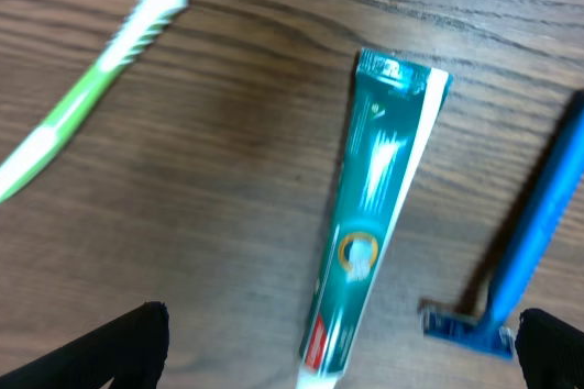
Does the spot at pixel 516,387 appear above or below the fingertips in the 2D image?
The spot at pixel 516,387 appears below the fingertips in the 2D image.
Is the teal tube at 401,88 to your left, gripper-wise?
No.
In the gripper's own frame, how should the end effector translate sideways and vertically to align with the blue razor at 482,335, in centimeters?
Go 5.8 cm right and 4.6 cm down.
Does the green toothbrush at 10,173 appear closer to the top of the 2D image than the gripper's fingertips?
Yes.
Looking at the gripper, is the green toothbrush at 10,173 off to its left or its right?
Looks like left.
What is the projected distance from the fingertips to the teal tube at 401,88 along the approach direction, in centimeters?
About 5.7 cm along the axis.
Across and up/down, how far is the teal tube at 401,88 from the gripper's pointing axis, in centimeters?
Move the gripper 2.0 cm right and 5.1 cm up.
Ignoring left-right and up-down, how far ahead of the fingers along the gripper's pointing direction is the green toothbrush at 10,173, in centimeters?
5.8 cm more.
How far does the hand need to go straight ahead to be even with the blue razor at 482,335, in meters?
0.036 m or so.
